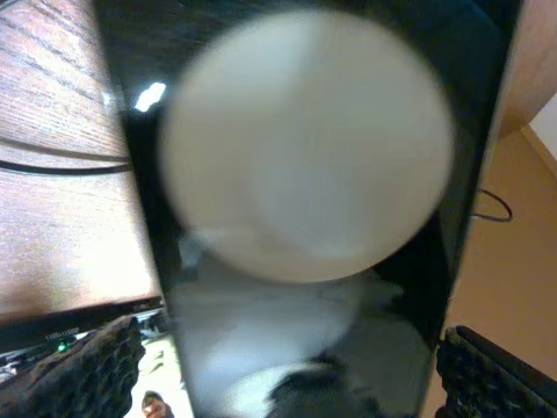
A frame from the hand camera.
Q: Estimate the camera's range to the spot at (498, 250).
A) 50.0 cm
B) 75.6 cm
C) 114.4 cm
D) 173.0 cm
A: B
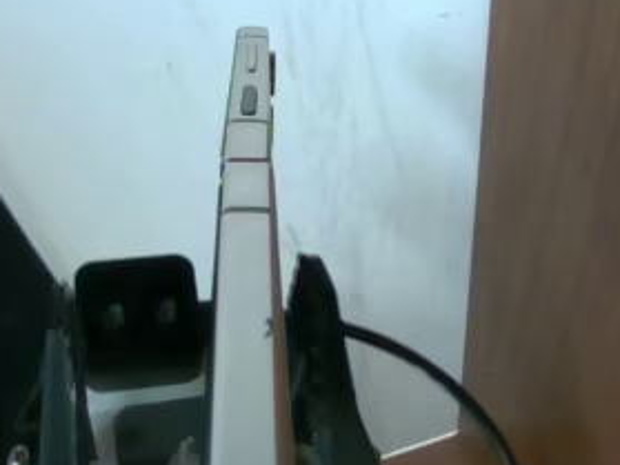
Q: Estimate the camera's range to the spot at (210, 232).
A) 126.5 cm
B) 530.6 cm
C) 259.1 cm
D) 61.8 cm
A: D
